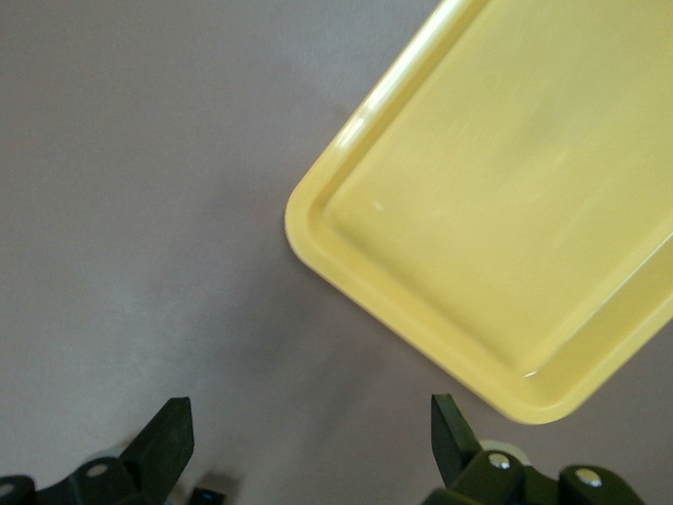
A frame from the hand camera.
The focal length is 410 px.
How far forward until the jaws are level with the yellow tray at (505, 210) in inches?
5.4 in
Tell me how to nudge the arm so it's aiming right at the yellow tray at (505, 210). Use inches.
right: 5.2 in, up: 3.0 in
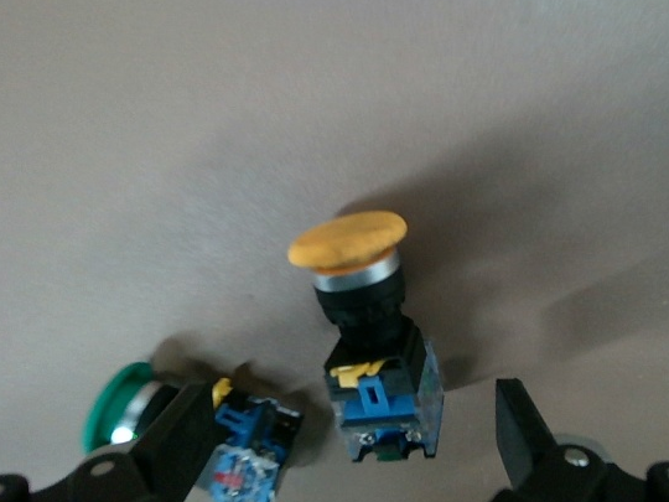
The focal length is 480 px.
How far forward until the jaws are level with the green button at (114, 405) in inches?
0.5 in
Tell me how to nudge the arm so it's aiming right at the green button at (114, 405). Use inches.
left: 3.5 in, down: 0.5 in
